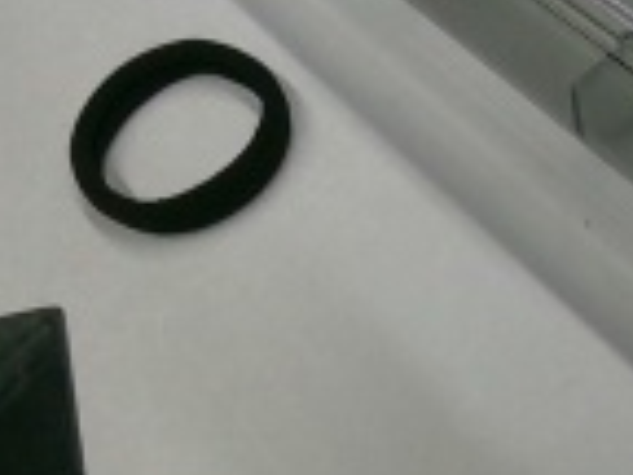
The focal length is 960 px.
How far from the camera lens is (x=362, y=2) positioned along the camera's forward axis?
0.712ft

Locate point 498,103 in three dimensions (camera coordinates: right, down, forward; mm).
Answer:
(37, -27, 192)

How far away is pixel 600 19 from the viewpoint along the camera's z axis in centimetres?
13.6

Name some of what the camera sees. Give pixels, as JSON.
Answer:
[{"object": "ring", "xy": [186, 129]}]

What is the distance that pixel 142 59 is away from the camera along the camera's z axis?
216 mm

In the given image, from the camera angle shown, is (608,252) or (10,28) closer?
(608,252)

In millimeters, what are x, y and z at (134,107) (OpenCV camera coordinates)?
(-39, -28, 219)

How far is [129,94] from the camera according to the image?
218 mm

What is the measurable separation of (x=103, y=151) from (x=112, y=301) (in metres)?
0.036

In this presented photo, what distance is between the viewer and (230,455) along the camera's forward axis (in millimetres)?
174

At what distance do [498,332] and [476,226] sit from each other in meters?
0.022

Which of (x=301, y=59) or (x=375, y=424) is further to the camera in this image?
(x=301, y=59)

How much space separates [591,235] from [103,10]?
0.131 m

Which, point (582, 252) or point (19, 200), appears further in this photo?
point (19, 200)

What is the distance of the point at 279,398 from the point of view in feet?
0.577

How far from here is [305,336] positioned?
18.0 centimetres

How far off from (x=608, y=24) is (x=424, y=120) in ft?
0.212

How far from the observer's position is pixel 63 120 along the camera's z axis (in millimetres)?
225
